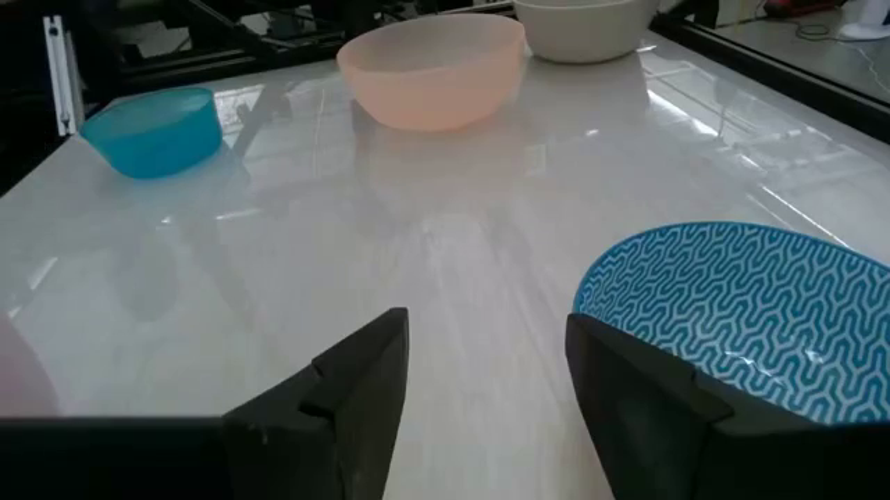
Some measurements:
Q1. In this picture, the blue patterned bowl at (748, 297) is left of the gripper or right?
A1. right

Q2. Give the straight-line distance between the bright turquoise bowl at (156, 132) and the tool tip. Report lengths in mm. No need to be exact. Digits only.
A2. 366

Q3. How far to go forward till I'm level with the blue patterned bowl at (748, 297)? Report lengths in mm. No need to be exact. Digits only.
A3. 75

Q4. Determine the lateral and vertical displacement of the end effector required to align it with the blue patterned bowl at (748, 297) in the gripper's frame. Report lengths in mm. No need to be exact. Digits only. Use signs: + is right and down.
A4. [118, 29]

